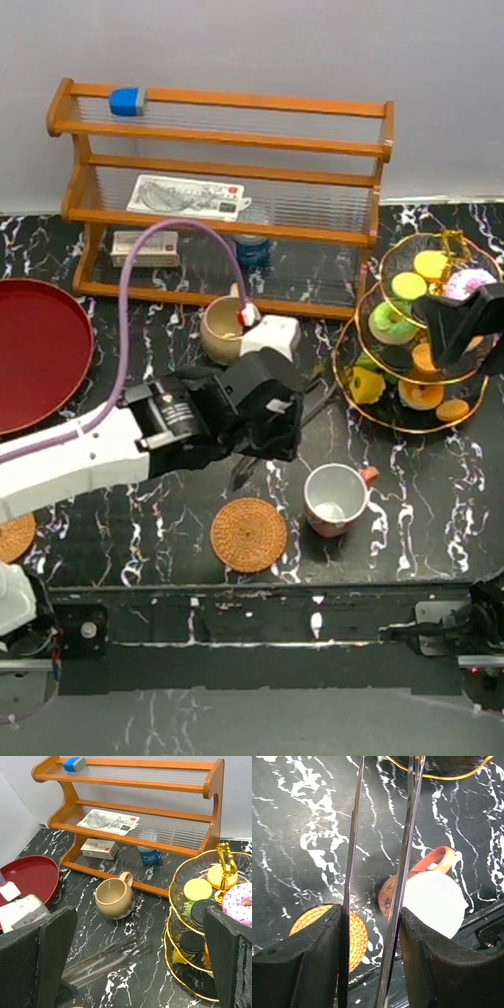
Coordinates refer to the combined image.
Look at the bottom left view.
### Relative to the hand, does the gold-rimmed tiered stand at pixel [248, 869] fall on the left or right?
right

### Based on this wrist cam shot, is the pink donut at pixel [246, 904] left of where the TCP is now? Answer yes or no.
no

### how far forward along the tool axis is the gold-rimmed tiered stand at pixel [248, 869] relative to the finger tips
approx. 15.8 cm

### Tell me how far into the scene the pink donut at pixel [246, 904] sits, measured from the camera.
approx. 30.3 cm

